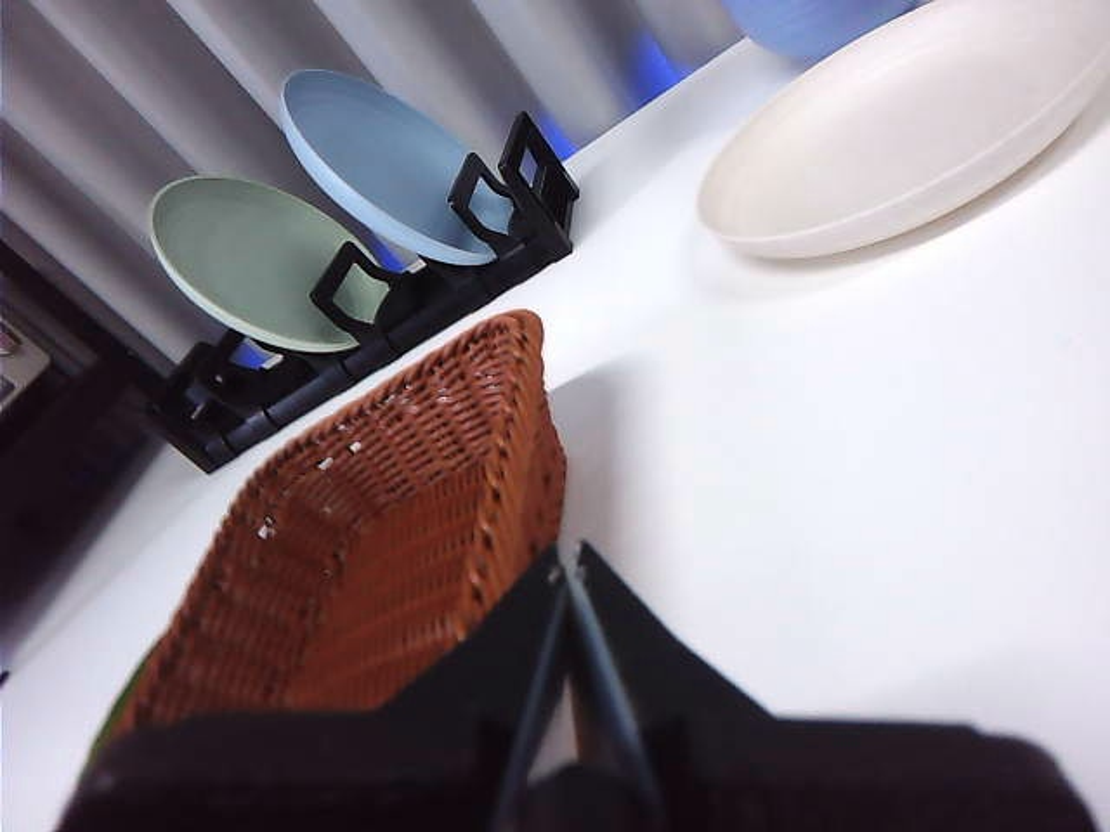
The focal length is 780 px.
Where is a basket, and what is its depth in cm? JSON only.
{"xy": [368, 546], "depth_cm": 41.2}
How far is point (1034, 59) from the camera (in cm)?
36.6
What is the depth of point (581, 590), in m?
0.108
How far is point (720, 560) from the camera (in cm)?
27.2
